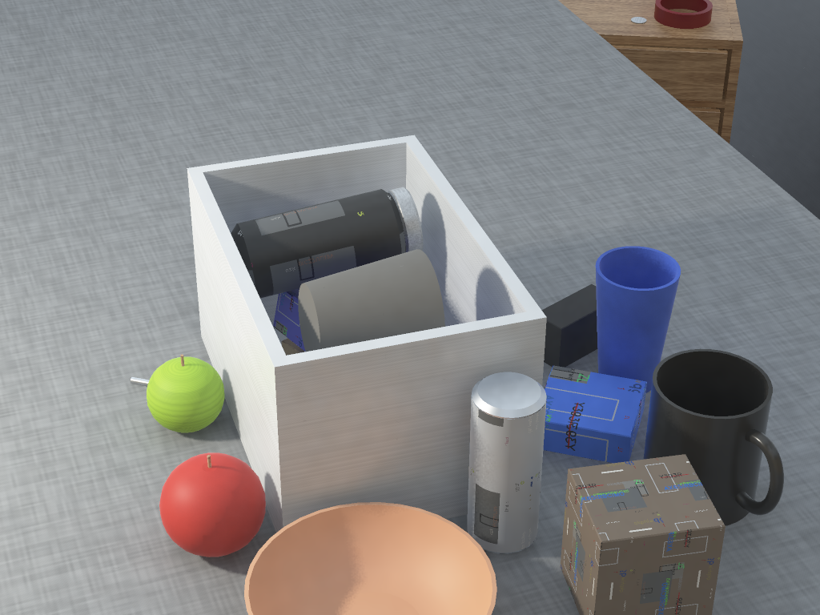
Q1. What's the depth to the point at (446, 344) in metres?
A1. about 1.08 meters

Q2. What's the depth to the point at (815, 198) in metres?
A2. about 3.09 meters

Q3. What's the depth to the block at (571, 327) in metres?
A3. about 1.32 meters

